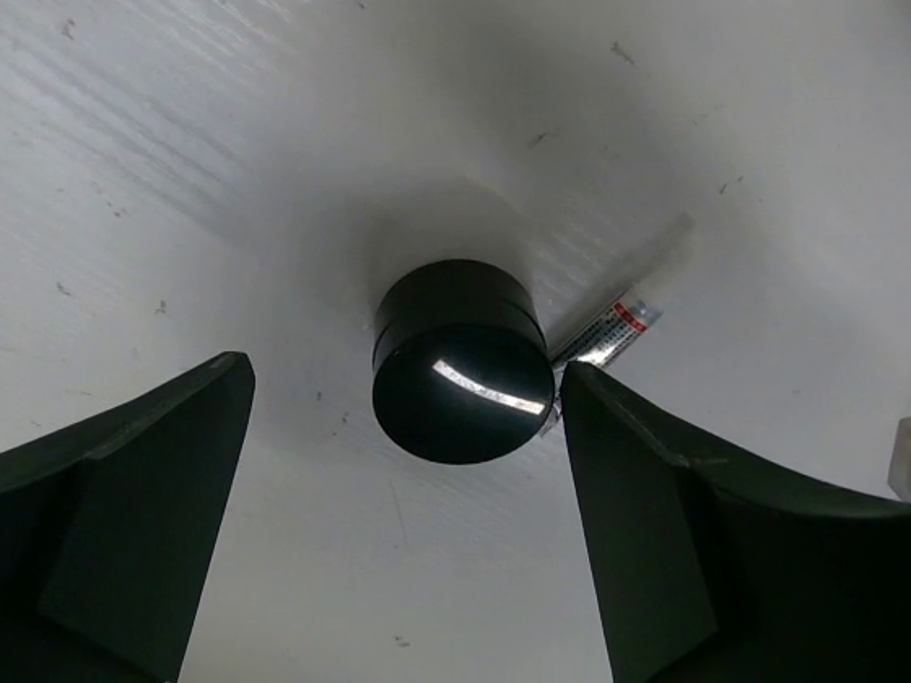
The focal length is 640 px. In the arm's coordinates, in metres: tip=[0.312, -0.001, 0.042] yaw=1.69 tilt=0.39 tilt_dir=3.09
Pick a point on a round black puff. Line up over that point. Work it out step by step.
Round black puff: at (461, 366)
Going straight down, the gripper lands at: (401, 370)
Gap right in the image ≈ 0.013 m
Gap up in the image ≈ 0.001 m
Image right, in the arm's axes = (cos(yaw), sin(yaw)) = (cos(1.69), sin(1.69)) = (-0.119, 0.993)
Image up, in the arm's axes = (-sin(yaw), cos(yaw)) = (-0.993, -0.119)
Move = gap right × image right + gap up × image up = 0.013 × (-0.119, 0.993) + 0.001 × (-0.993, -0.119) = (-0.003, 0.013) m
Target = tip + move = (0.312, -0.001) + (-0.003, 0.013) = (0.309, 0.012) m
Length of the move = √((-0.003)² + 0.013²) = 0.013 m
Lined up before the move (within 0.02 m)? 0.013 < 0.02, so yes
